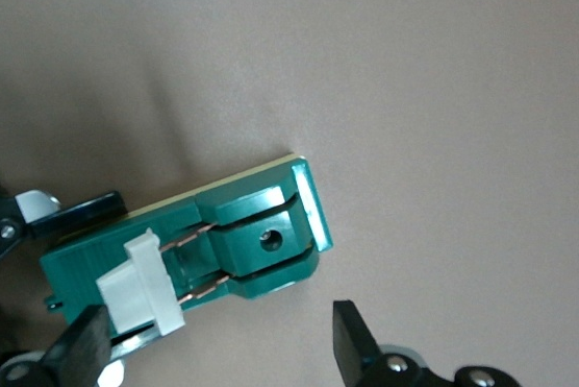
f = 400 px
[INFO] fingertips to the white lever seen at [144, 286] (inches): 1.4
